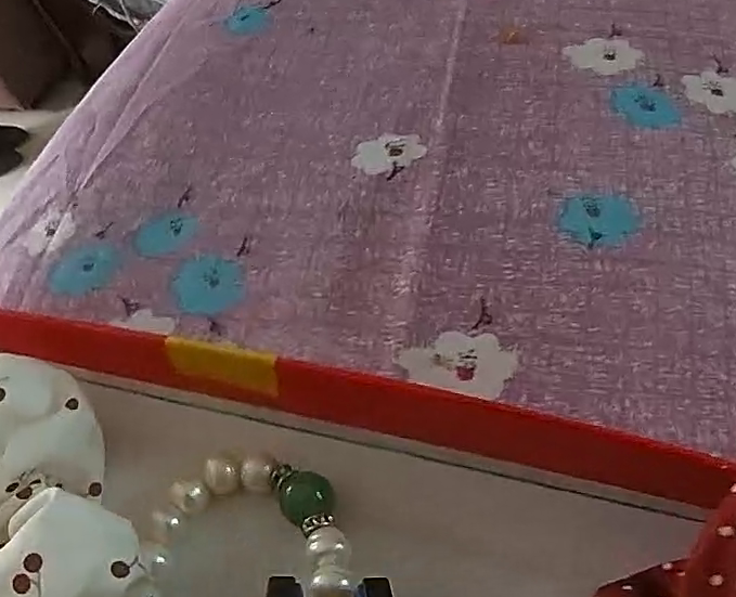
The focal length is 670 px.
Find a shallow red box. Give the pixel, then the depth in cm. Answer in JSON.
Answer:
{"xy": [439, 405], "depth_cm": 12.7}

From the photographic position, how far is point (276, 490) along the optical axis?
0.453 ft

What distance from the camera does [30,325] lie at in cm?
14.5

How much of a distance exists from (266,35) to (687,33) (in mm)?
160

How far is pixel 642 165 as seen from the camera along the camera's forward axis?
0.187 meters

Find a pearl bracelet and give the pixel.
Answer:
(222,484)

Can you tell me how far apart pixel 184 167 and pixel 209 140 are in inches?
0.52

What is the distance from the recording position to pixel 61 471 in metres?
0.129

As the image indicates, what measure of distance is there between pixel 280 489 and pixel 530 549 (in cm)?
5.5

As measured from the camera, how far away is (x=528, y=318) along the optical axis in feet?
0.544

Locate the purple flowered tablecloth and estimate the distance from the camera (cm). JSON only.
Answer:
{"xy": [547, 111], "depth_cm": 20.4}

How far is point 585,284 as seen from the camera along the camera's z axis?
169 millimetres

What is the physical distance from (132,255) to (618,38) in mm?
184

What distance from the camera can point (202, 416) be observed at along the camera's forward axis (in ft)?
0.488

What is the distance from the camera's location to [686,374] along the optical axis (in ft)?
0.496

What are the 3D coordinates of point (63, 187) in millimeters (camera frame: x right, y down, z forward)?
(-104, -42, 213)

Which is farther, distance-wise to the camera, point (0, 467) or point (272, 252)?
point (272, 252)

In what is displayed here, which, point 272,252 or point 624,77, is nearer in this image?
point 272,252

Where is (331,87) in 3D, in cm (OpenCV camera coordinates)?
(-1.2, -7.3, 22.2)
